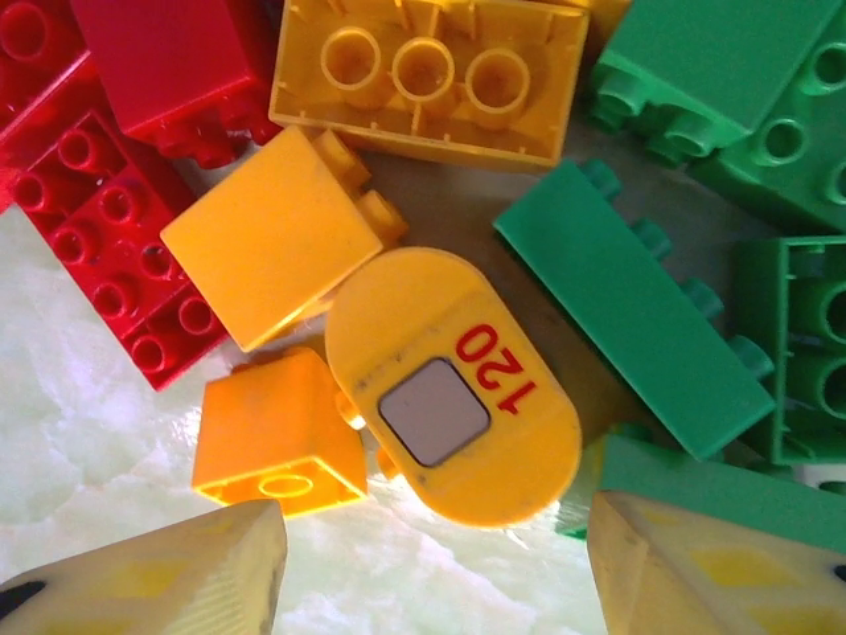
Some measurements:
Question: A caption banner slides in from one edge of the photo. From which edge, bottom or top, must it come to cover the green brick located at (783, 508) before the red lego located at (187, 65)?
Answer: bottom

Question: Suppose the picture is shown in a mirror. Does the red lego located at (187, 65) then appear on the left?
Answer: no

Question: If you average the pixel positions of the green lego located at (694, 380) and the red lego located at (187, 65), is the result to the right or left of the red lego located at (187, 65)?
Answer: right

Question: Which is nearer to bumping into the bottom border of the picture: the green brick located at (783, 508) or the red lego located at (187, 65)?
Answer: the green brick

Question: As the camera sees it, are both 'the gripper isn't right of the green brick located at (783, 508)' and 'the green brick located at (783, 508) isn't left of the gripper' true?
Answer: yes

